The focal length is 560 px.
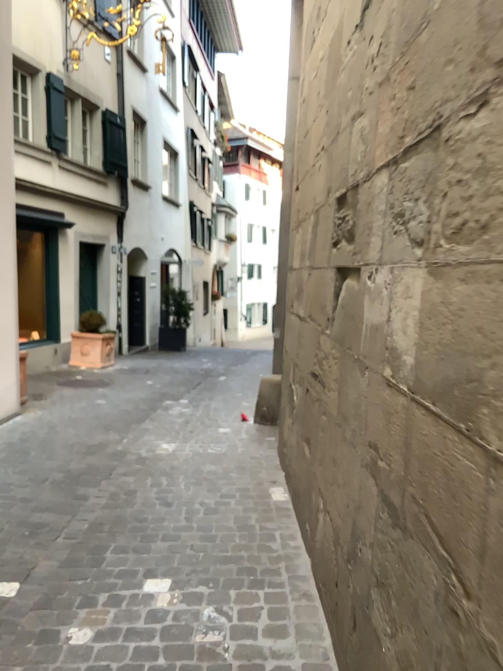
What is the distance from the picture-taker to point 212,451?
433 cm

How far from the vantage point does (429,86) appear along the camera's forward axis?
132cm

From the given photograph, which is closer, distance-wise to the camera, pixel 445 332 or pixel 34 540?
pixel 445 332

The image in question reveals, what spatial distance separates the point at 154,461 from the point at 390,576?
9.45 feet

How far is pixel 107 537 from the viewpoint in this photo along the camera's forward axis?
9.27 feet

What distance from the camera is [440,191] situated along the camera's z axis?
1.20 meters

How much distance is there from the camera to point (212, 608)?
219cm

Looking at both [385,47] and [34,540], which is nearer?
[385,47]

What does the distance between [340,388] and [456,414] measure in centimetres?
112

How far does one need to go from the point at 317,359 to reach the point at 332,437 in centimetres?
63

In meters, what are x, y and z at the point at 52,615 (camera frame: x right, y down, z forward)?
(-0.76, 1.11, 2.17)

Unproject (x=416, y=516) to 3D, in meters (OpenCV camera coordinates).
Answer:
(0.36, 0.41, 1.22)

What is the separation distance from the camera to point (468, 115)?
107 cm

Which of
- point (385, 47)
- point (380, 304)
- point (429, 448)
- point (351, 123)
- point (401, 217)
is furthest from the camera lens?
point (351, 123)

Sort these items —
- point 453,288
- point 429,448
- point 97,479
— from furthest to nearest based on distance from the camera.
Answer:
point 97,479 > point 429,448 > point 453,288

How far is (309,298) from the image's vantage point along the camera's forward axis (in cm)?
319

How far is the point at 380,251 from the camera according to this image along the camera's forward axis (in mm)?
1670

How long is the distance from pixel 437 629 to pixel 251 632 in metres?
1.18

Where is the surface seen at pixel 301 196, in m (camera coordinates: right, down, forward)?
(0.33, -0.86, 3.69)

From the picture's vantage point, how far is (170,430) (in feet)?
16.2

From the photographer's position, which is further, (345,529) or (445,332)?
(345,529)

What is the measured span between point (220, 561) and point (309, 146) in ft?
7.91

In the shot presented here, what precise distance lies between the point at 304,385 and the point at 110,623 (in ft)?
5.07
